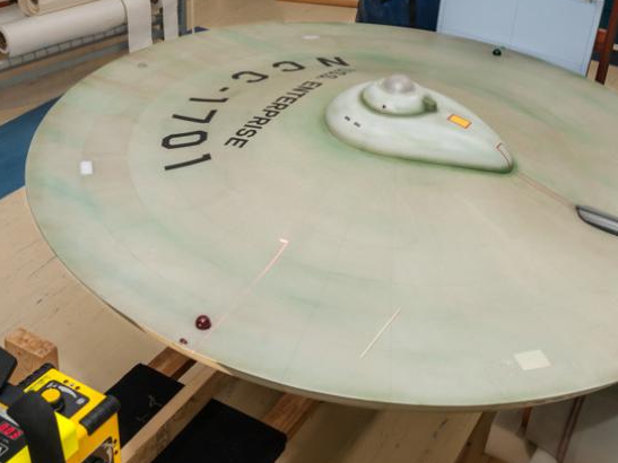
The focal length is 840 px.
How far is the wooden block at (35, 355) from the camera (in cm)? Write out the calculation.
Edges: (13, 329), (26, 378)
Real span ≈ 10.6 cm
Apparent span = √((26 - 13)² + (378 - 329)²) = 51 px
Depth = focal length · real span / apparent span = 840 · 10.6 / 51 = 174.6 cm
